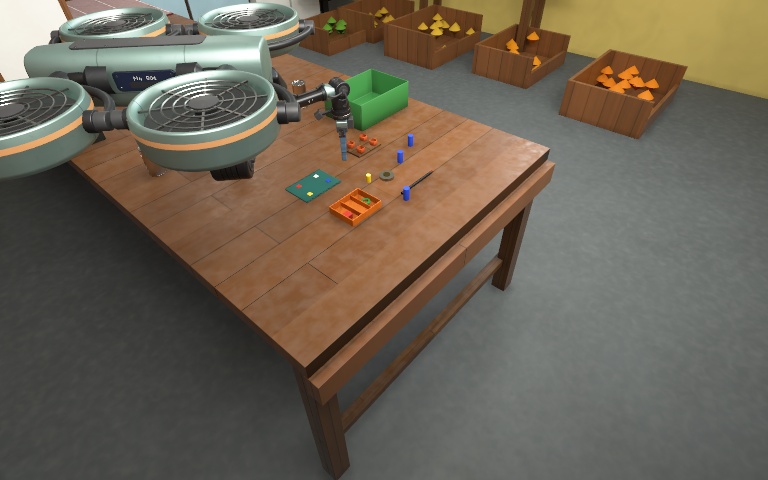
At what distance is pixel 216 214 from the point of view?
1.59 m

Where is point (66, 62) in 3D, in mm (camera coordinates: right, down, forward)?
(-633, -354, 866)

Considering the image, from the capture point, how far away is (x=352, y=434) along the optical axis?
6.129ft

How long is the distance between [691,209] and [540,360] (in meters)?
1.74

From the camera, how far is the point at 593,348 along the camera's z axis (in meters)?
2.16

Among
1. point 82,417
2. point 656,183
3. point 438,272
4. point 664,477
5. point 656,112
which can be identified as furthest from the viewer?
point 656,112

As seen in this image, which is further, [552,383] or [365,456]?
[552,383]

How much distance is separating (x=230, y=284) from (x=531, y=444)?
1397 mm

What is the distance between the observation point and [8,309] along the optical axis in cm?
240.4

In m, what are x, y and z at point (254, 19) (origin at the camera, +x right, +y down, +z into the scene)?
(-0.322, -0.548, 1.081)

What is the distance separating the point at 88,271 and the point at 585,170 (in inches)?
135.58

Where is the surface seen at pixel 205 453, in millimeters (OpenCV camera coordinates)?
(-748, 895, 1821)

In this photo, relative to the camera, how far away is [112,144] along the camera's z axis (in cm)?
196.8

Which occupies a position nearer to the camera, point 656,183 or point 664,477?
point 664,477

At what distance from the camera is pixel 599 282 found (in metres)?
2.47

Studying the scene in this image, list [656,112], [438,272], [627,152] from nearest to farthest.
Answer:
[438,272] → [627,152] → [656,112]

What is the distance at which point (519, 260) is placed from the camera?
2611 millimetres

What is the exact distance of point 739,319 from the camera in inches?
89.36

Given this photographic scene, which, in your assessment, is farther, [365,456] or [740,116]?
[740,116]

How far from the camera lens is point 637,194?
10.049 ft

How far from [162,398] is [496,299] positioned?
173.5 centimetres

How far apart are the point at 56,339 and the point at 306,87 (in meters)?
1.86

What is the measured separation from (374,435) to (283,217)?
1.02 meters
